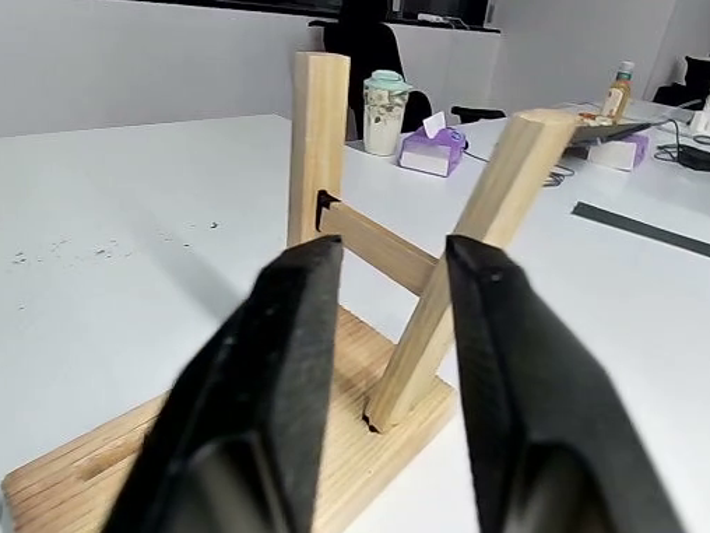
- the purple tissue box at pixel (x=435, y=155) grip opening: 0.07 meters.
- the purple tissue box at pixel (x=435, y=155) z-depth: 0.74 meters.
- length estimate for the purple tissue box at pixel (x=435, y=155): 0.10 meters.
